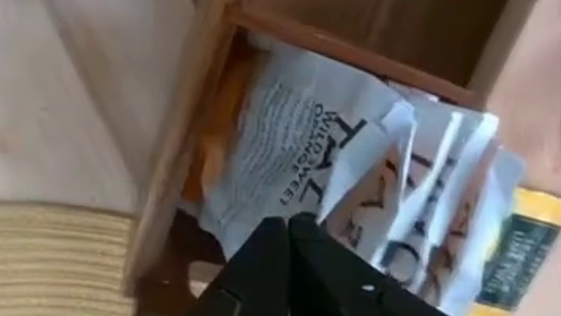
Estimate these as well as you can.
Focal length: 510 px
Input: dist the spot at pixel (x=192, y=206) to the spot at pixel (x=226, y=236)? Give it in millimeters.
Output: 14
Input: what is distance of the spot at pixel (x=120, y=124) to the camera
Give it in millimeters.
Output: 173
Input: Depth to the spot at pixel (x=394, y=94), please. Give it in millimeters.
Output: 113
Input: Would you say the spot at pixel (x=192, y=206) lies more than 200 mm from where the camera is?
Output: No
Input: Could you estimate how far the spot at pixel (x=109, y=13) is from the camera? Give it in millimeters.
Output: 160
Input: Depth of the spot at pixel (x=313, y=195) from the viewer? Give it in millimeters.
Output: 120
